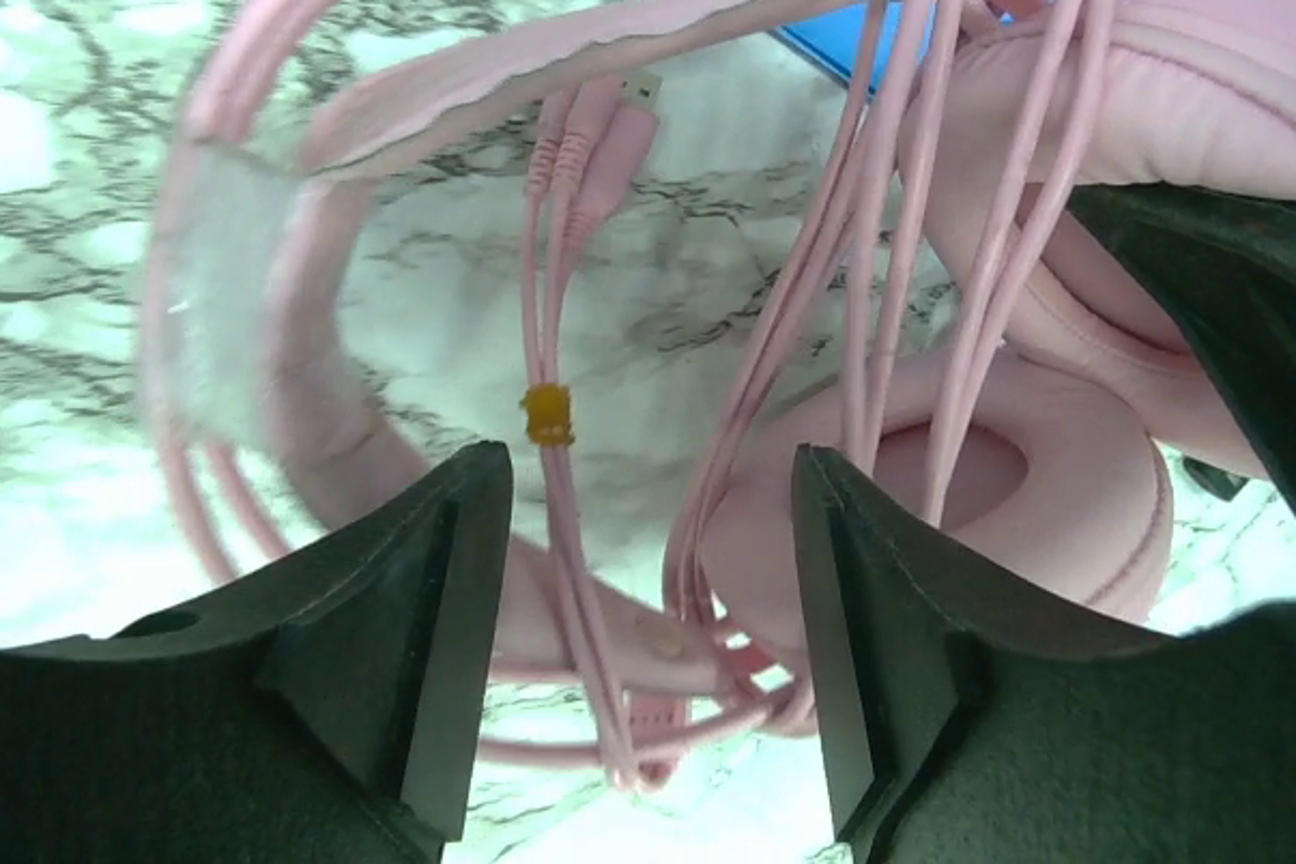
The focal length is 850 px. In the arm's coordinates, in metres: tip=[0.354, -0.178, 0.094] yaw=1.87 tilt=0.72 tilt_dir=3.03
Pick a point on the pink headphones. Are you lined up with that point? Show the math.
Pink headphones: pixel (1215, 80)
Spot straight below the gripper: (564, 368)
Gap right in the image ≈ 0.072 m
Gap up in the image ≈ 0.063 m
Image right, in the arm's axes = (cos(yaw), sin(yaw)) = (cos(1.87), sin(1.87)) = (-0.295, 0.956)
Image up, in the arm's axes = (-sin(yaw), cos(yaw)) = (-0.956, -0.295)
Move = gap right × image right + gap up × image up = 0.072 × (-0.295, 0.956) + 0.063 × (-0.956, -0.295) = (-0.081, 0.050) m
Goal = tip + move = (0.354, -0.178) + (-0.081, 0.050) = (0.273, -0.128) m
Distance to move = √((-0.081)² + 0.050²) = 0.095 m
Lined up (within 0.02 m)? 0.095 ≥ 0.02, so no
